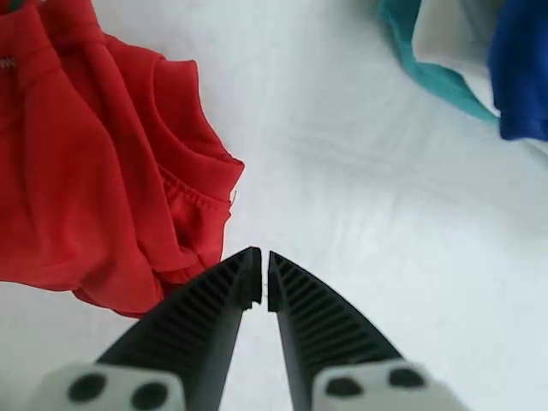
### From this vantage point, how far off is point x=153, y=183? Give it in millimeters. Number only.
128

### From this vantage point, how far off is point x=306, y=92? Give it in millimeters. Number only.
167

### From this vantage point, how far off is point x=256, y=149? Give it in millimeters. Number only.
171

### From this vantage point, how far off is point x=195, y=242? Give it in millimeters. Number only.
144

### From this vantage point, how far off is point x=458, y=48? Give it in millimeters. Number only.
130

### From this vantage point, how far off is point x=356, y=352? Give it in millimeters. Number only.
85

